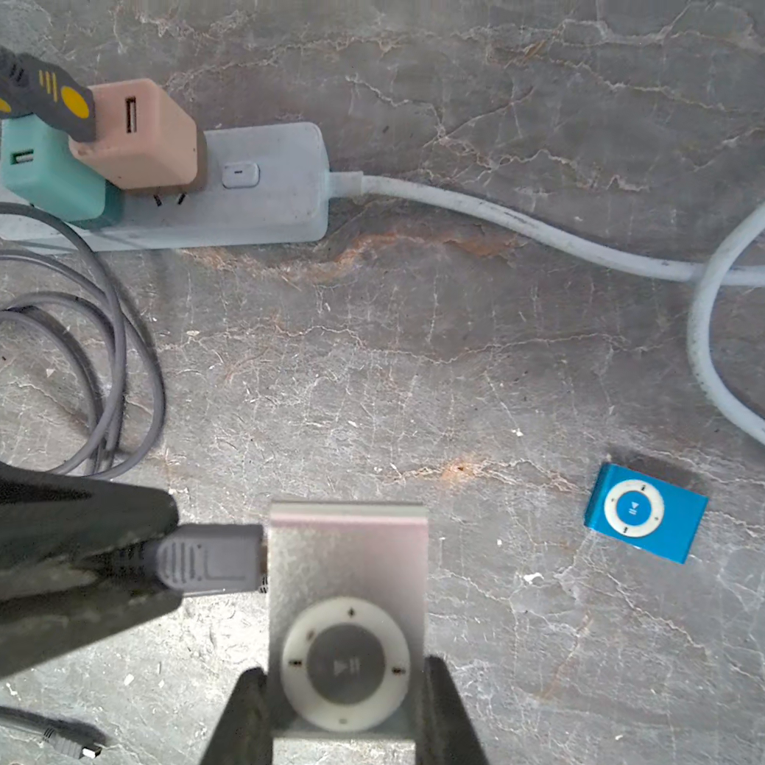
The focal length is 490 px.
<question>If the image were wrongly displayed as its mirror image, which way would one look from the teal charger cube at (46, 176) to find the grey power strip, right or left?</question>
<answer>left</answer>
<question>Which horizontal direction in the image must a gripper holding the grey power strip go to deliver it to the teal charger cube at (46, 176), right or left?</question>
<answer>left</answer>
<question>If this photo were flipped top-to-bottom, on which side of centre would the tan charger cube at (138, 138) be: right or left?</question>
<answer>left</answer>
